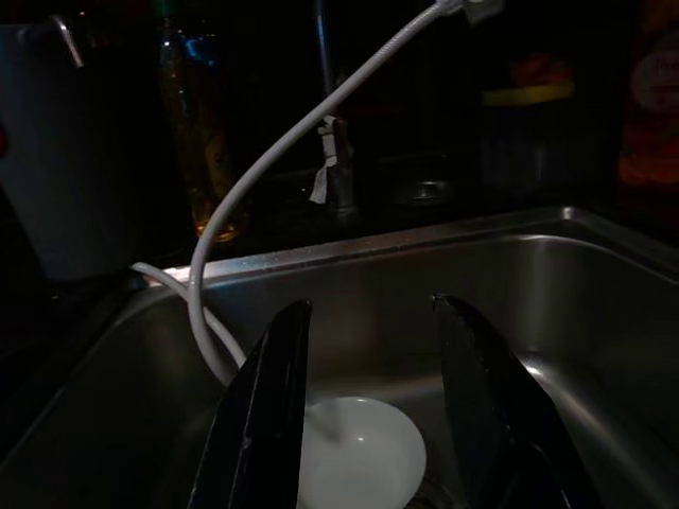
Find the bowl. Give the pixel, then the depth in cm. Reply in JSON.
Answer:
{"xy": [361, 451], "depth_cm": 43.7}

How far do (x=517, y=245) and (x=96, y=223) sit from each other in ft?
1.463

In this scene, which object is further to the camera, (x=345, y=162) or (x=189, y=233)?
(x=189, y=233)

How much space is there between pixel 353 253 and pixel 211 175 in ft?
0.588

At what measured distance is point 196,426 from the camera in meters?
0.479

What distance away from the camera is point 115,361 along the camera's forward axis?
39.3cm

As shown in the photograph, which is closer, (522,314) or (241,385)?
(241,385)

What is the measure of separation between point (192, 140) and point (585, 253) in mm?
425

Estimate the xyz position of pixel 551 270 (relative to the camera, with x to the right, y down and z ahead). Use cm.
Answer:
(23.0, 2.7, 46.8)

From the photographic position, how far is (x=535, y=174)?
506 mm

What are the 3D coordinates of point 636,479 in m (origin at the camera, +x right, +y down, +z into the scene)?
(0.267, 0.212, 0.387)

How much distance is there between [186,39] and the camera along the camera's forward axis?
43.6 cm

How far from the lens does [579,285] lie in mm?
446

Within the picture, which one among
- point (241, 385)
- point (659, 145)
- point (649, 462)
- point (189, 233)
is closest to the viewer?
point (241, 385)

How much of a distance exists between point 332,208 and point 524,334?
0.894 feet

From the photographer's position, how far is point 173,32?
1.412ft

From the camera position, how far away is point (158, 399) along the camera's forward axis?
44.0 cm

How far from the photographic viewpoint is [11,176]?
0.403 m
